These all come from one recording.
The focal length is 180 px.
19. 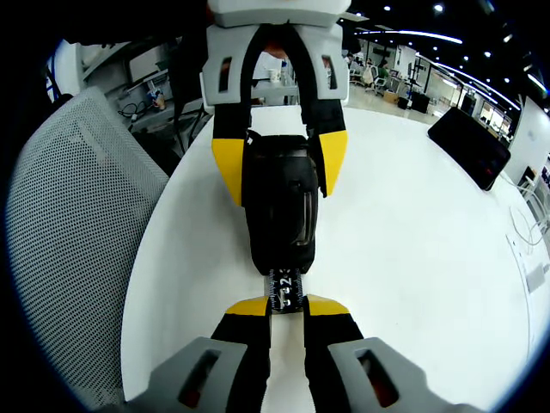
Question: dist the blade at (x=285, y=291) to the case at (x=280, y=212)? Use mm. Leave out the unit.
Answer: 60

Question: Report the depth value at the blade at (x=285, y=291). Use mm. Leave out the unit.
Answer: 120

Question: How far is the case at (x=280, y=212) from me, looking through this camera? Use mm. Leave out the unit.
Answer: 97

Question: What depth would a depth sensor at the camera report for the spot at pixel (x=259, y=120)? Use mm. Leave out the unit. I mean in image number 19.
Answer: 343

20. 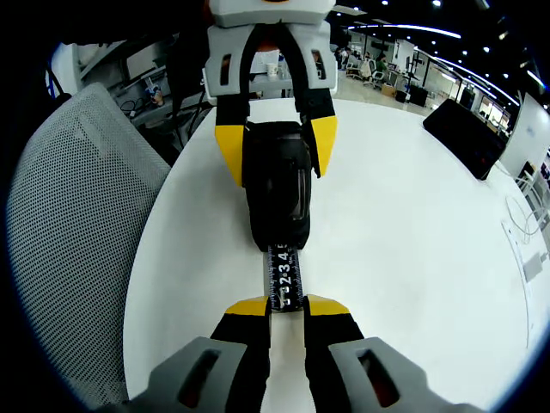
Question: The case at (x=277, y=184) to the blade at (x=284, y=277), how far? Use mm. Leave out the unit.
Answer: 67

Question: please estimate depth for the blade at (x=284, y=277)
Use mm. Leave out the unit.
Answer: 127

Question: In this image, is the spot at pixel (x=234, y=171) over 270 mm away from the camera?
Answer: no

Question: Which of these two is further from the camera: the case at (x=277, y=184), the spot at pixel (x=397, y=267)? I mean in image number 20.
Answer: spot at pixel (x=397, y=267)

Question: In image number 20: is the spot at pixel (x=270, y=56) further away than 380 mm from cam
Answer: yes

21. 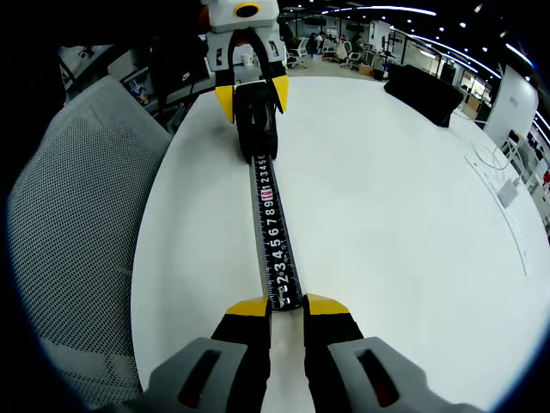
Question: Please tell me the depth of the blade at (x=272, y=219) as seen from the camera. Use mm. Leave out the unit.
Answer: 156

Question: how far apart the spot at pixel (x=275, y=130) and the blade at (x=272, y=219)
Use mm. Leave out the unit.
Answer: 104

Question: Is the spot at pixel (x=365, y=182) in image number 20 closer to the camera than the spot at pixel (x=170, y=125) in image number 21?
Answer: yes

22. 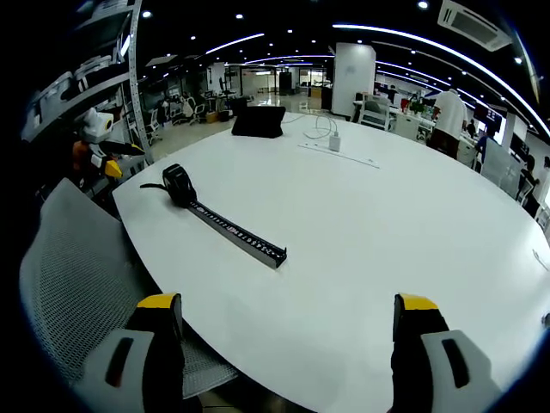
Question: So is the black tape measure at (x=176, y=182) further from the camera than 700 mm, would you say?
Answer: no

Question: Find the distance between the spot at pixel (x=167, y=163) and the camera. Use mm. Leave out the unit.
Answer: 560

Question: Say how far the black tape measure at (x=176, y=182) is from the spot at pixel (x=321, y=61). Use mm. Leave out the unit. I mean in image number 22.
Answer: 6524

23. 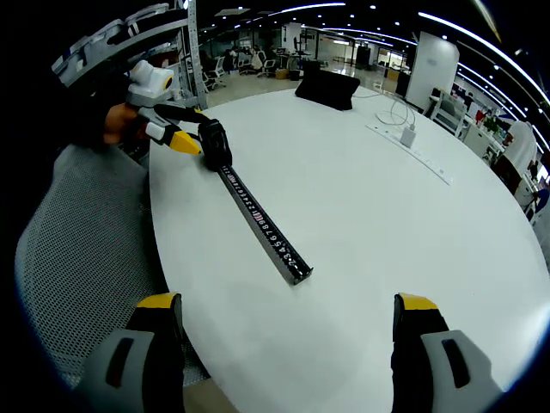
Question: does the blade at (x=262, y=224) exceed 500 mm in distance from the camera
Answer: no

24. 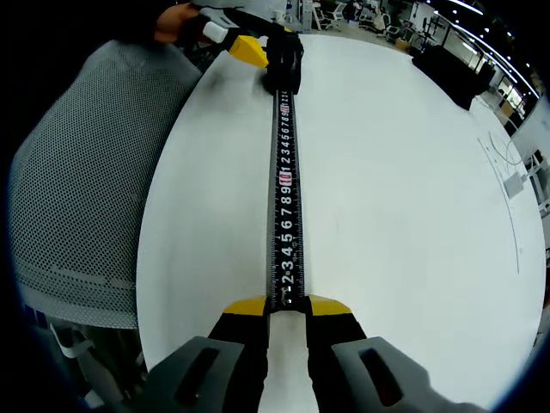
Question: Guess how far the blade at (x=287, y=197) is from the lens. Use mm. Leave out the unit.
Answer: 145

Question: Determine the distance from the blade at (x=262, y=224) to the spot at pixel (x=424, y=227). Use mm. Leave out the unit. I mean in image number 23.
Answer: 266

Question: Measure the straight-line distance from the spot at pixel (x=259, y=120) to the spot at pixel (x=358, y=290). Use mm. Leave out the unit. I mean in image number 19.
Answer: 348

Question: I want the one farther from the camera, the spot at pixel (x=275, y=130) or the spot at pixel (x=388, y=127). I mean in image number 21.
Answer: spot at pixel (x=388, y=127)

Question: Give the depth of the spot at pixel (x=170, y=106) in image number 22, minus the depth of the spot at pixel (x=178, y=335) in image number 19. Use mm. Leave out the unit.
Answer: 3967

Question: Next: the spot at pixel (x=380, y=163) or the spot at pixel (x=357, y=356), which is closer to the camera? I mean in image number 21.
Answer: spot at pixel (x=357, y=356)

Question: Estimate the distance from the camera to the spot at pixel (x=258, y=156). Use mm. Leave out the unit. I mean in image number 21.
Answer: 202

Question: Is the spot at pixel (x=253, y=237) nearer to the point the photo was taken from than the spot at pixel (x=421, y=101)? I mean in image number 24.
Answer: yes

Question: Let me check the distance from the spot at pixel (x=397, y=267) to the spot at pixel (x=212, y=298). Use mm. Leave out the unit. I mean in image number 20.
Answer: 159

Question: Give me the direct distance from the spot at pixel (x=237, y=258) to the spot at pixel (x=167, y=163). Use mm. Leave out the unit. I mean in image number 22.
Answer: 525

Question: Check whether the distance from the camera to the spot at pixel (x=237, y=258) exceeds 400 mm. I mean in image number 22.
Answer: no

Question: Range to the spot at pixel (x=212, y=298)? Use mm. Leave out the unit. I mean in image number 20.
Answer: 125

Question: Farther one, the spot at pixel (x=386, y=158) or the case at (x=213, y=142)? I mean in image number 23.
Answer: spot at pixel (x=386, y=158)

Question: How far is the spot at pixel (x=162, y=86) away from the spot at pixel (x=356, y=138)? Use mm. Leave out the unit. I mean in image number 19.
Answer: 1203

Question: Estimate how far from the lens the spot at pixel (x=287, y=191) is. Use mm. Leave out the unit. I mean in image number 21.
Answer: 185

